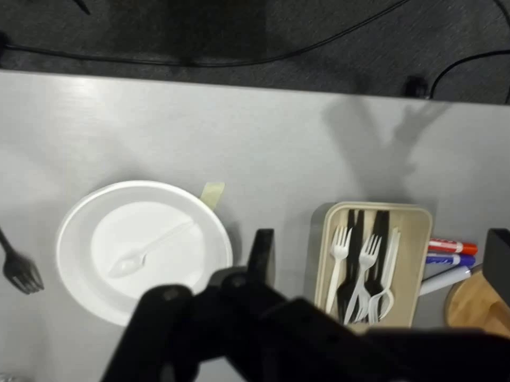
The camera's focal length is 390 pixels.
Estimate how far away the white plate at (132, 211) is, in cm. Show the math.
Actual span ≈ 21.9 cm
Edges: (61, 279), (213, 213)
Apparent span = sqrt((213 - 61)^2 + (279 - 213)^2) = 166 px
Distance from the camera = focal length * actual span / apparent span = 390 * 21.9 / 166 = 51.5 cm
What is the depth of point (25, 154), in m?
0.477
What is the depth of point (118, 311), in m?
0.539
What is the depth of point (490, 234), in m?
0.157
